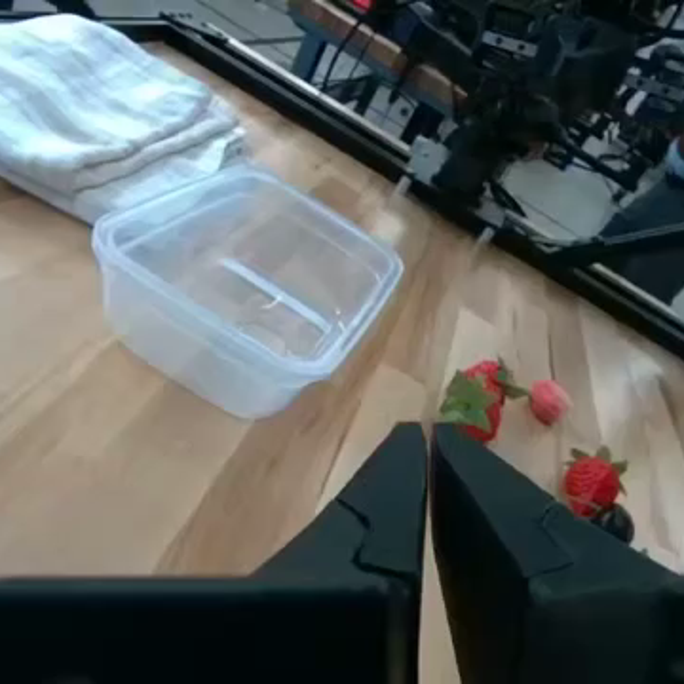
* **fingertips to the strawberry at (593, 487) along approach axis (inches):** 8.6
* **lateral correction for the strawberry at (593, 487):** right
